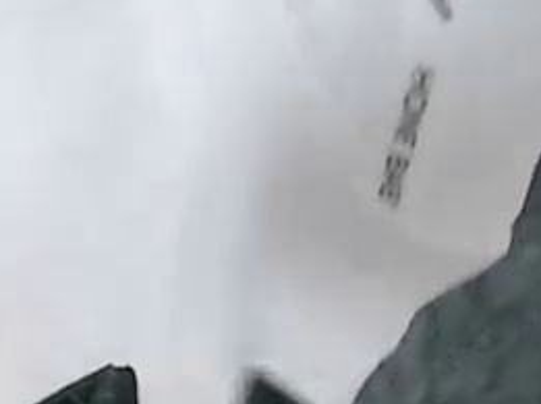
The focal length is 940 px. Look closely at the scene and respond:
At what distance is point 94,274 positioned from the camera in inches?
7.32

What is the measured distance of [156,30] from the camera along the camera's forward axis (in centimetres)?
17.5

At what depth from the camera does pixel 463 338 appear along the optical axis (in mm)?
201

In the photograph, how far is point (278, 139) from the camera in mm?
181

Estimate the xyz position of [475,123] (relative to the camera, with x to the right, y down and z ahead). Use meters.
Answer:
(0.039, -0.015, 0.184)

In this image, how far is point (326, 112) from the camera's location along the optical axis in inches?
7.09

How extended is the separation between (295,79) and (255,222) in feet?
0.094

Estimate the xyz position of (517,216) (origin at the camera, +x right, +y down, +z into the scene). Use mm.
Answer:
(49, 3, 194)

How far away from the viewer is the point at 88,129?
0.587 feet

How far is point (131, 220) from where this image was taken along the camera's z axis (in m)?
0.183

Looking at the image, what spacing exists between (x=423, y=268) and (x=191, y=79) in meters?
0.060

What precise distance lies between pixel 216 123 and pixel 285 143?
0.045 feet

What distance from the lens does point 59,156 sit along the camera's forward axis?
0.588 ft

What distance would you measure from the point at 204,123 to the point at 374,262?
0.044 meters

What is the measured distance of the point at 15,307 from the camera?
18.7 centimetres

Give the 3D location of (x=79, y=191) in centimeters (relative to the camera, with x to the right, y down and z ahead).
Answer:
(-3.7, -0.2, 18.2)
